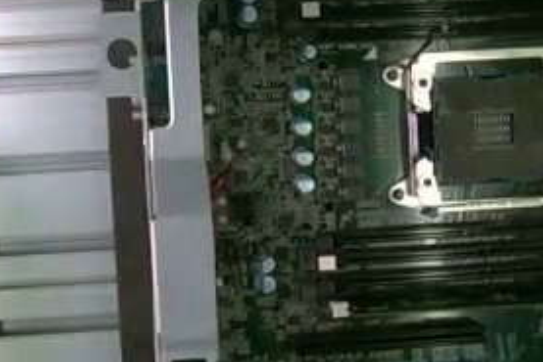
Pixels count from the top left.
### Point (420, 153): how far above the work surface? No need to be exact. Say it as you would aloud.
two centimetres

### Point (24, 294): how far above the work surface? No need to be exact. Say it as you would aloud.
zero centimetres

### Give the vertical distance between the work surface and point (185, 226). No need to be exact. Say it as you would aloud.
seventeen centimetres

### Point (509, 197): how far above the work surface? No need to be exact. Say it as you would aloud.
two centimetres

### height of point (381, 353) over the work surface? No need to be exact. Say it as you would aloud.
two centimetres

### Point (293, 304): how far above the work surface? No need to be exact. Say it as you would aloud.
two centimetres

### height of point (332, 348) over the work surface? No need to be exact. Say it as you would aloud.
two centimetres

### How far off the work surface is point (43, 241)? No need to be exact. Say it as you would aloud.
zero centimetres

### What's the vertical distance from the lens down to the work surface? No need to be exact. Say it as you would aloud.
thirty-eight centimetres

